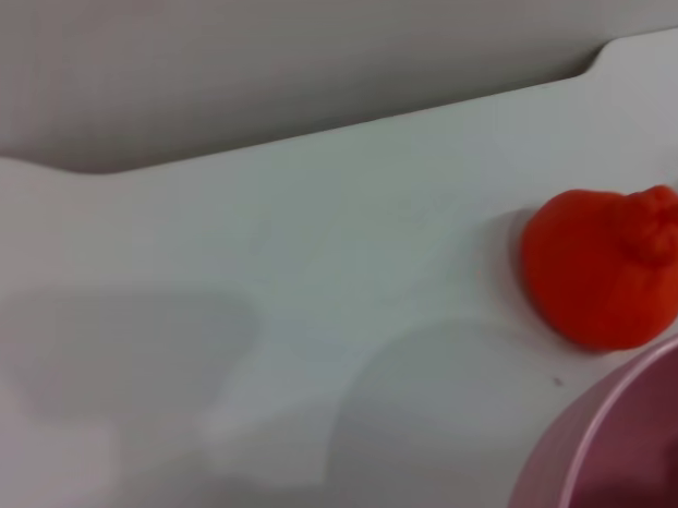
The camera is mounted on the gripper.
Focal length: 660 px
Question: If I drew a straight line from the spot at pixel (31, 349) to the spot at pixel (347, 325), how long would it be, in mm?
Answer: They're about 125 mm apart.

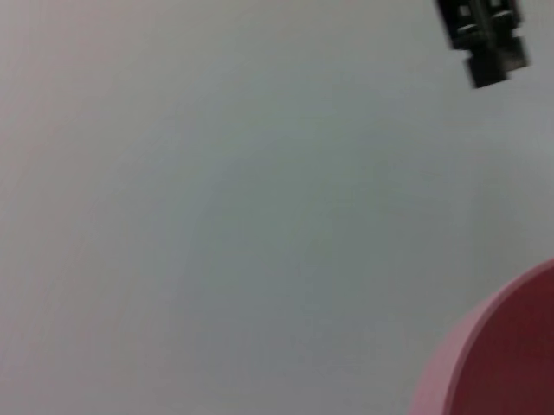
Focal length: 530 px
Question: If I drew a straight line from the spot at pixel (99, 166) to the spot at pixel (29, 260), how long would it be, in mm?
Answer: They're about 91 mm apart.

